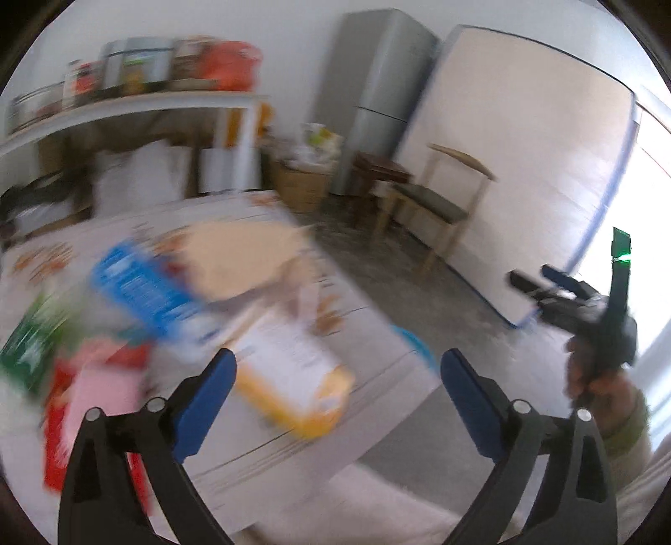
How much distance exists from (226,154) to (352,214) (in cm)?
96.0

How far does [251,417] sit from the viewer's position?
0.729 ft

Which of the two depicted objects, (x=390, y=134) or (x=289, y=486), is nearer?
(x=289, y=486)

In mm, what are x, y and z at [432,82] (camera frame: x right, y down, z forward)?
(693, -1441, 1351)

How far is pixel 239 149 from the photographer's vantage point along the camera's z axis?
27.90 inches

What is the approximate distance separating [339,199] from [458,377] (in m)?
1.973

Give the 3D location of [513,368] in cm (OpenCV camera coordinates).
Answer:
(91.8, 44.7, 105.6)

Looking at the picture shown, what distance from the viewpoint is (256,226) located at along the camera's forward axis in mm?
228

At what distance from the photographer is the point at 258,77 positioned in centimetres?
137.9

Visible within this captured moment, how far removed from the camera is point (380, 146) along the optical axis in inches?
69.20

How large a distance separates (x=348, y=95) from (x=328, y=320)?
184.0 centimetres

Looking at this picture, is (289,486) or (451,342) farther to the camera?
(451,342)

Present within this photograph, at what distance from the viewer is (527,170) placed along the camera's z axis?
1.067 meters

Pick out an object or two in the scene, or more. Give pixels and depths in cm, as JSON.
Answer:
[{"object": "table", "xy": [378, 411], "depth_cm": 26.5}, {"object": "yellow-edged carton", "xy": [294, 377], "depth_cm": 21.2}]

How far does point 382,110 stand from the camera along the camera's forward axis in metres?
1.536

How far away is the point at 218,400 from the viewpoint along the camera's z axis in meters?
0.086

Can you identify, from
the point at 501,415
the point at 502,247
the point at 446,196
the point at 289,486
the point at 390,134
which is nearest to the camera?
the point at 501,415

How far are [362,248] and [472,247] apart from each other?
71.0 cm
